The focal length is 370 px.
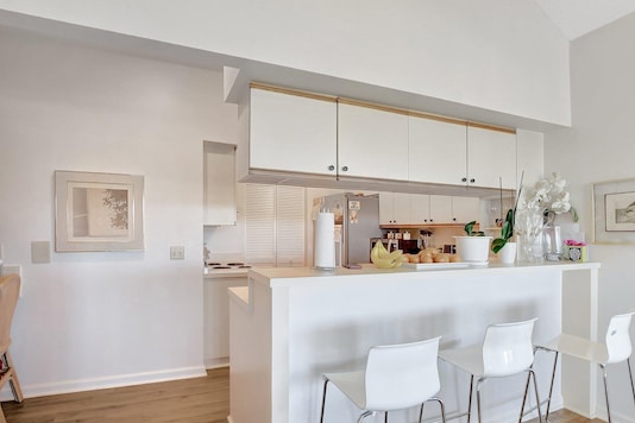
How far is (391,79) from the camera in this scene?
2.12 m

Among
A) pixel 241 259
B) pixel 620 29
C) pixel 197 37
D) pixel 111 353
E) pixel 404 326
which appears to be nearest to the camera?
pixel 197 37

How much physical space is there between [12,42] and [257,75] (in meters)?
2.36

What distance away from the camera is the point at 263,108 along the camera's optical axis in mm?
2021

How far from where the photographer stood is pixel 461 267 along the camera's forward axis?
6.86 ft

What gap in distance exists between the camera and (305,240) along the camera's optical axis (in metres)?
5.04

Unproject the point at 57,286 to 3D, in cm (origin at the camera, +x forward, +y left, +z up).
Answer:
(294, 208, -61)

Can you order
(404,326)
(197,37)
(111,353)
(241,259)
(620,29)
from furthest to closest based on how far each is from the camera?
(241,259) > (111,353) > (620,29) > (404,326) > (197,37)

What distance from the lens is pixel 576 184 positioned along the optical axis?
9.11 ft

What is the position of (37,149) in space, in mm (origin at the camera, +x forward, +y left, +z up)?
(2924, 2202, 488)

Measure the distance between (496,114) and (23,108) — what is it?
352 cm

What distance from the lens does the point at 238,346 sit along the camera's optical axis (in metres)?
2.18

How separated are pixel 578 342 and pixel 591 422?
0.75 m

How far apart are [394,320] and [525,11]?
233 centimetres

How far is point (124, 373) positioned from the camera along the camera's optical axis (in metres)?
3.09

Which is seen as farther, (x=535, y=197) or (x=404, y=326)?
(x=535, y=197)

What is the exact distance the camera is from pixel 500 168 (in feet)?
9.08

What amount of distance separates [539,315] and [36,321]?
3.79m

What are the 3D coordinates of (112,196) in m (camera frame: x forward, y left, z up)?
(3.13, 1.73, 0.12)

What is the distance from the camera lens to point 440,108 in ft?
8.00

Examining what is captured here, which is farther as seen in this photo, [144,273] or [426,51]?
[144,273]

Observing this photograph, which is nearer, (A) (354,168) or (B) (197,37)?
(B) (197,37)

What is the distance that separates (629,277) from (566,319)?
1.63 feet
